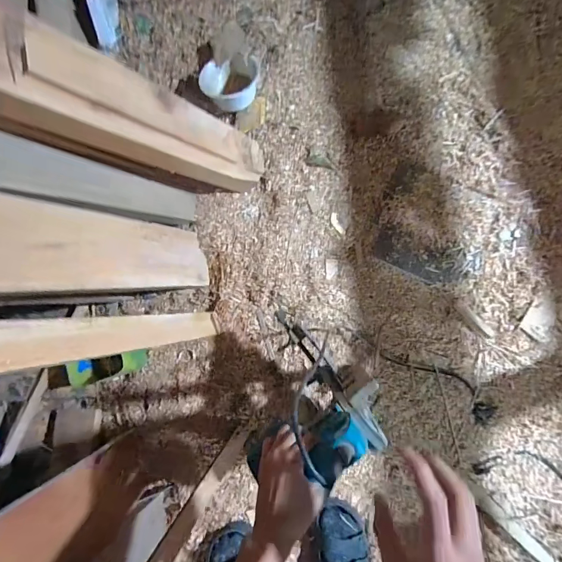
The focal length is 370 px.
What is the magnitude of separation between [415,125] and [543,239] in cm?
38.6

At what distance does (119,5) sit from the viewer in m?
0.92

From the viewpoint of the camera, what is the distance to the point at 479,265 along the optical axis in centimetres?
81.7

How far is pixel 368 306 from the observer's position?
0.82 m

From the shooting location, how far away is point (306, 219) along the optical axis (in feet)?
2.72

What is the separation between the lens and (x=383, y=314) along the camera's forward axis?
82.1cm

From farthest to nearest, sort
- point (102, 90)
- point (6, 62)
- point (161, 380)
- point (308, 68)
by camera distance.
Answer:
point (308, 68)
point (161, 380)
point (102, 90)
point (6, 62)

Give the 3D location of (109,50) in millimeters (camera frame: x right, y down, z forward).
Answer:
(-412, -554, 881)

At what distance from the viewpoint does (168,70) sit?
0.90 metres

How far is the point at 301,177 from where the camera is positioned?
828 millimetres

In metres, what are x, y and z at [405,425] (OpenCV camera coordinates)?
(0.267, 0.310, 0.783)

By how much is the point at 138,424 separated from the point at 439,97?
3.310 feet

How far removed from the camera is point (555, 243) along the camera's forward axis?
2.649ft

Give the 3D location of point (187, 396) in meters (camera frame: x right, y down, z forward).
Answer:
(-0.197, 0.243, 0.767)

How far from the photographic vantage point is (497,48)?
859 millimetres

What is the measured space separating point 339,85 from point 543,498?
3.344ft

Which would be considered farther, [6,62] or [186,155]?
[186,155]

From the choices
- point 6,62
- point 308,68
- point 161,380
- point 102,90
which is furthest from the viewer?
point 308,68

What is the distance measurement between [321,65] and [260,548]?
3.077 ft

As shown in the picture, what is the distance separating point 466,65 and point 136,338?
0.95 meters

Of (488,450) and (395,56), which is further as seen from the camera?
(395,56)

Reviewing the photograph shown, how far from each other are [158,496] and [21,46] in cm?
80.1

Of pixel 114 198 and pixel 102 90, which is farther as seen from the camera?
pixel 114 198
